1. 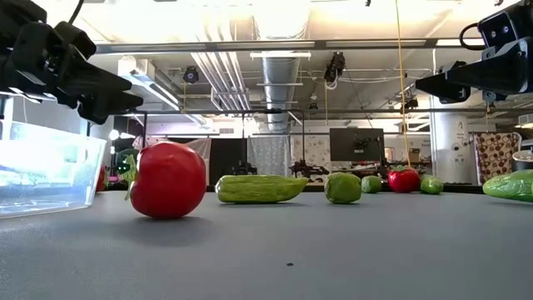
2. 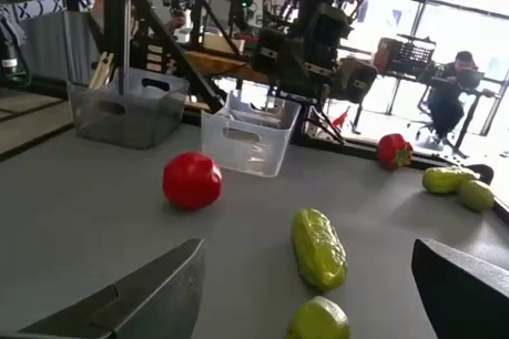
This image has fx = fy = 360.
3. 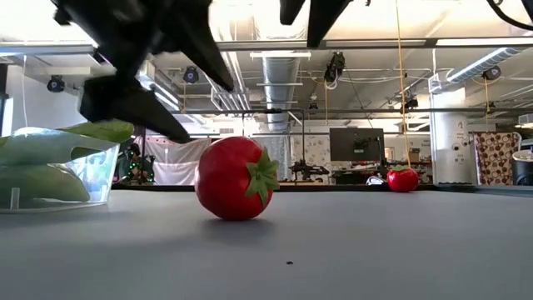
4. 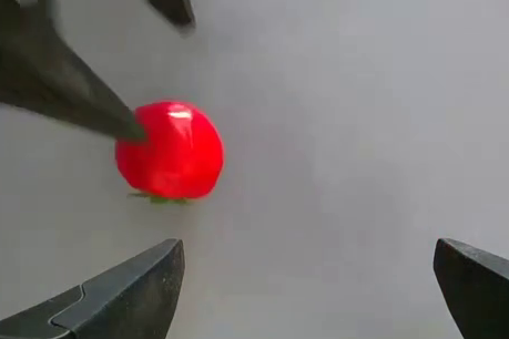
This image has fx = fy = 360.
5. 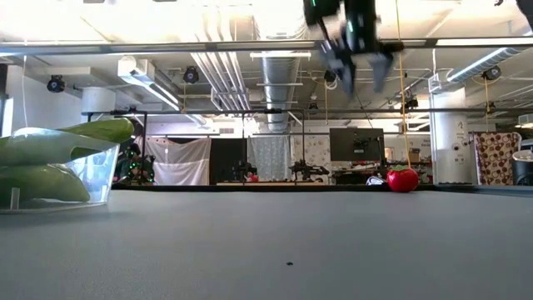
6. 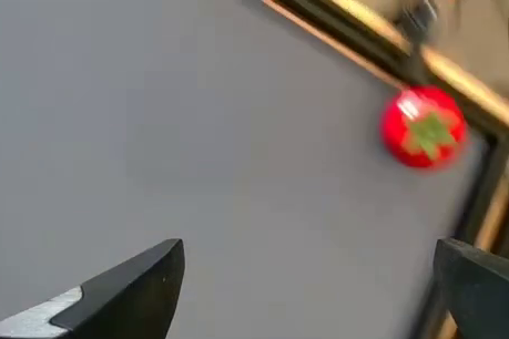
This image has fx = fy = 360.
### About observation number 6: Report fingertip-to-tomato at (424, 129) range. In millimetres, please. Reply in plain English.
About 240 mm.

